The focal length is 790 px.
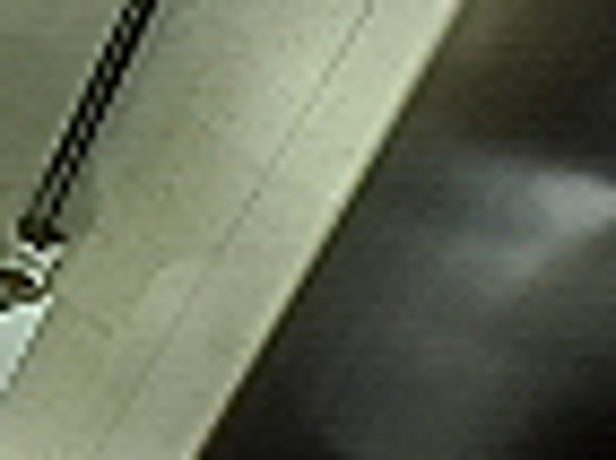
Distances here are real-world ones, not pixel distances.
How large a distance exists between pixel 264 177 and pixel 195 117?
9.7 centimetres

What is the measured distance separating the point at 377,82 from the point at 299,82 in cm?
7.8

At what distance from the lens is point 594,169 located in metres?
0.215

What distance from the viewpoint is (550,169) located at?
0.218m

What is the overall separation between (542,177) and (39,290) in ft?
2.112

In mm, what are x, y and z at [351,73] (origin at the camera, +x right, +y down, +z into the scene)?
(41, -156, 792)

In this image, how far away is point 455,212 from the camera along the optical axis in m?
0.228

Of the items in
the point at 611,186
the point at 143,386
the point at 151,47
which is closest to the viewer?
the point at 611,186

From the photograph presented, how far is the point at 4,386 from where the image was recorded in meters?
0.852

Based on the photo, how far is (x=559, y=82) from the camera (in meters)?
0.220

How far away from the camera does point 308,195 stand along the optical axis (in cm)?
82.1

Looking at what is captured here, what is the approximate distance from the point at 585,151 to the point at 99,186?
672 millimetres

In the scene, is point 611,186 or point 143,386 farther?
point 143,386

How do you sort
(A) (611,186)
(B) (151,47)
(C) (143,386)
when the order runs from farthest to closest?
(C) (143,386)
(B) (151,47)
(A) (611,186)

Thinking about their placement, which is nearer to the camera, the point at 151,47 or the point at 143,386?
the point at 151,47

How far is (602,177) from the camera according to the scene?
0.215m

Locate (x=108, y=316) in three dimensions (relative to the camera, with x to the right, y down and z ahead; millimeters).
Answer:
(-227, 99, 868)

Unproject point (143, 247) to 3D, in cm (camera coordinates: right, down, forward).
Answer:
(-18.2, 1.9, 84.6)

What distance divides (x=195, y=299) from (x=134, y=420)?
173 millimetres

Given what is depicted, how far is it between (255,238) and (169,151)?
13.1cm

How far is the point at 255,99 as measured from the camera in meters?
0.806

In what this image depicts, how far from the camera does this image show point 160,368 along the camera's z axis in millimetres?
884
